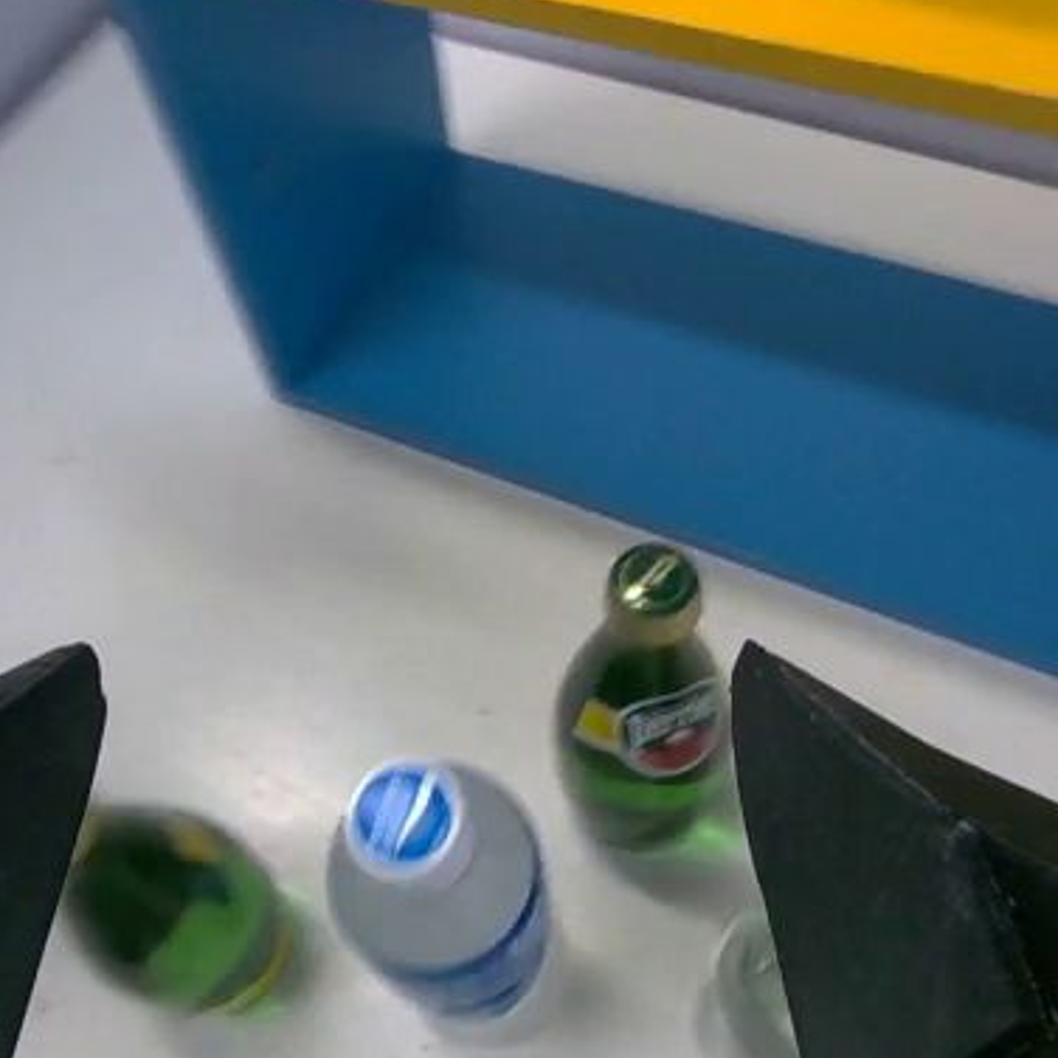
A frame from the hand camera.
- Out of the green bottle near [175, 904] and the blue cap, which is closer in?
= blue cap
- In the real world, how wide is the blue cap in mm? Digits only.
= 29
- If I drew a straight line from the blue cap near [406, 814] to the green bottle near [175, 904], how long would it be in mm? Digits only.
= 128
